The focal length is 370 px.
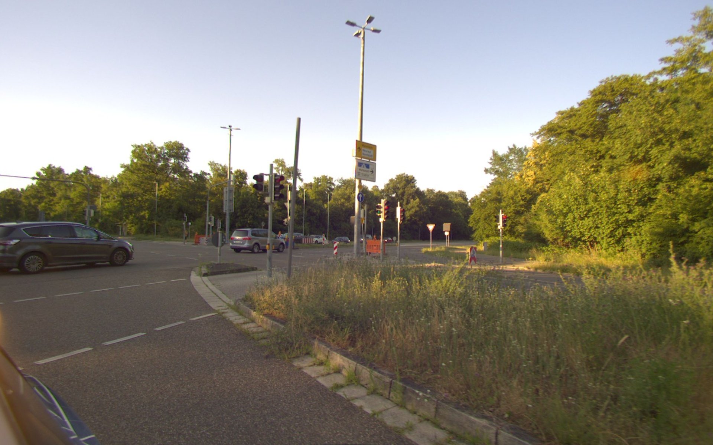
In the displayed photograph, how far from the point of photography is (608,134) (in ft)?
113

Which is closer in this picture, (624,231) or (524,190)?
(624,231)

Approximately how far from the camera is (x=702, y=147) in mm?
20584

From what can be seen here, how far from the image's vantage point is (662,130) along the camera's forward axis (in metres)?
22.5

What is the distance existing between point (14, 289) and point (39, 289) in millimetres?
487

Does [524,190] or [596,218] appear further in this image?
[524,190]

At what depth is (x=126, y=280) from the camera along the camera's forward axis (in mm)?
10527

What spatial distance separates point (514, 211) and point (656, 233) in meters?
24.2

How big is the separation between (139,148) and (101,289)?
76.3m

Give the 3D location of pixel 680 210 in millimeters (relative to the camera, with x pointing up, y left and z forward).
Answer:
(571, -17760, 19936)

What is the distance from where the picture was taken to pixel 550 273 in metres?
19.2

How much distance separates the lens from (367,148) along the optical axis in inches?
886

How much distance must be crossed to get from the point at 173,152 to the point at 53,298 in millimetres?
77182

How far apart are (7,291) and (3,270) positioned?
3303 millimetres

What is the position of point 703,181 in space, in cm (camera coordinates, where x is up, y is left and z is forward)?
(215, -1944, 2044)

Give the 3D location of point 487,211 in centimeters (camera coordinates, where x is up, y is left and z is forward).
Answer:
(114, -1641, 4462)

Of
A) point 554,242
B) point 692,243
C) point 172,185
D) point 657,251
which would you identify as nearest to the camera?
point 692,243

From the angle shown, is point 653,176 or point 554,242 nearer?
point 653,176

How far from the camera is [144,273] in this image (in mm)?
12068

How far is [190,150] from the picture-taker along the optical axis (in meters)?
79.4

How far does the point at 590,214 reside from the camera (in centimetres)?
2362

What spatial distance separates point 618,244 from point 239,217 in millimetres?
55282

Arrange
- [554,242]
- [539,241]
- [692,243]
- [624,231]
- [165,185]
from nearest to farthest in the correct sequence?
1. [692,243]
2. [624,231]
3. [554,242]
4. [539,241]
5. [165,185]
